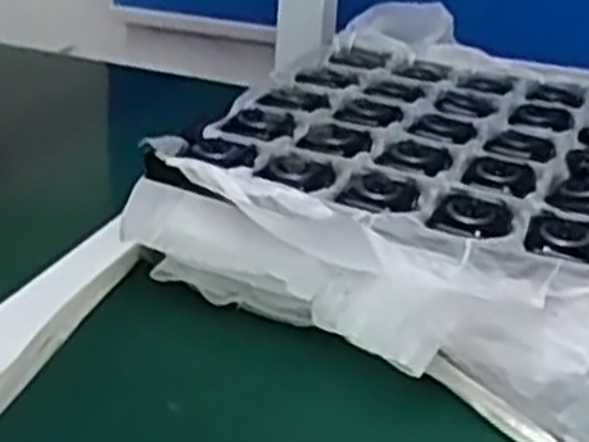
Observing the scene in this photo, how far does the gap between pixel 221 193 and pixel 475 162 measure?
5.59 inches

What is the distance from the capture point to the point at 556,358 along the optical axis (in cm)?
44.9

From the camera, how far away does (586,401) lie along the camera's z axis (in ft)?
1.452

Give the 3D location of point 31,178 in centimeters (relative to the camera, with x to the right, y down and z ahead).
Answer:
(-24.6, -4.0, 92.3)

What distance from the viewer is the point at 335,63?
2.232 ft

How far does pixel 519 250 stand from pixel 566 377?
0.201 feet

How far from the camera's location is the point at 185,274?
20.27 inches

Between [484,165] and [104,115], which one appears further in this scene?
[104,115]

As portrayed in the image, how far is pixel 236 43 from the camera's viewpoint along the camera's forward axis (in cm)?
121.8

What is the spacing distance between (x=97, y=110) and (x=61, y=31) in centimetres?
78.6

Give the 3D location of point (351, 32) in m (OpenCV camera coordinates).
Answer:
(0.041, -0.137, 0.715)

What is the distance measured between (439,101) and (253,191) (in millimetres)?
173

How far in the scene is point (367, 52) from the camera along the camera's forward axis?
0.706m

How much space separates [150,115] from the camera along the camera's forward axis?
2.850 feet

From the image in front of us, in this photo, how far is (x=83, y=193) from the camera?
91.2 cm

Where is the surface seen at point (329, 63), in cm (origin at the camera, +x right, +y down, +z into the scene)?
(2.4, -10.9, 68.2)

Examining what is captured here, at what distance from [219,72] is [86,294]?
0.833 meters

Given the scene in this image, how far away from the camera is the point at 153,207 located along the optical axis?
52.1 centimetres

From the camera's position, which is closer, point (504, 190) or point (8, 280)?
point (504, 190)

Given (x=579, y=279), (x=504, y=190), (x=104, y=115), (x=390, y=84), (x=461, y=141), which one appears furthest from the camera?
(x=104, y=115)

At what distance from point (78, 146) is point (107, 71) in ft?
0.255

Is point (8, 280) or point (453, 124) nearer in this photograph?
point (453, 124)

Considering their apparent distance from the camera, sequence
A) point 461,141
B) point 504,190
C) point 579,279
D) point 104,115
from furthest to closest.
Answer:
1. point 104,115
2. point 461,141
3. point 504,190
4. point 579,279
